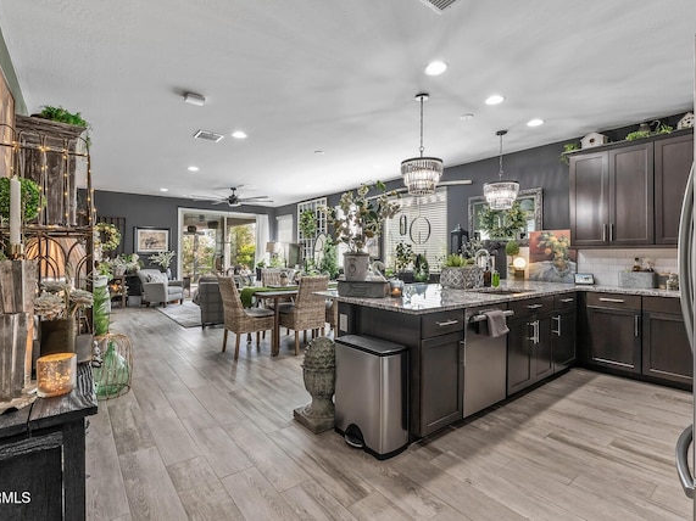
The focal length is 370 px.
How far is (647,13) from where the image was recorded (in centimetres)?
235

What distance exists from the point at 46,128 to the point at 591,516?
361cm

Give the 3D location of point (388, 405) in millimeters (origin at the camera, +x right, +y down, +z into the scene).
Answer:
(252, 924, 2340)

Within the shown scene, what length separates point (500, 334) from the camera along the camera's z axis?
284 cm

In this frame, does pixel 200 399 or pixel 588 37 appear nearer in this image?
pixel 588 37

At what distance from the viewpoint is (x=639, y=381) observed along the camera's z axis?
12.5 feet

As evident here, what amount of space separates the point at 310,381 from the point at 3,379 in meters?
2.01

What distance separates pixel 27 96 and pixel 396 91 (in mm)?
3427

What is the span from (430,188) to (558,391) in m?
2.27

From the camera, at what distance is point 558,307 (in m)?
3.86

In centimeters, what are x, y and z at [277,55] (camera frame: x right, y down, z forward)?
(-53, -154, 273)

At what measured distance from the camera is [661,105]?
3.79m

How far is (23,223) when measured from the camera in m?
1.53

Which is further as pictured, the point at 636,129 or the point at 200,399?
the point at 636,129

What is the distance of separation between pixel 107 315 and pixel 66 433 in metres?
2.72

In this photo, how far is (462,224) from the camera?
19.7 ft

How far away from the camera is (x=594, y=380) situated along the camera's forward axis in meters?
3.85

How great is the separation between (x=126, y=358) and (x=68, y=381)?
9.82 ft

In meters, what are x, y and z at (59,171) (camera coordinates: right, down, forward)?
(-1.69, -0.52, 2.08)

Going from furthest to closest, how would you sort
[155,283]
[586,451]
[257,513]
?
[155,283] → [586,451] → [257,513]

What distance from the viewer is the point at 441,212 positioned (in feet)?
21.1

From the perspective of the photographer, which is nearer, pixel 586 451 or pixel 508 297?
pixel 586 451

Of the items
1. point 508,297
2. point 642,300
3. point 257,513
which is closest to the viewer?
point 257,513
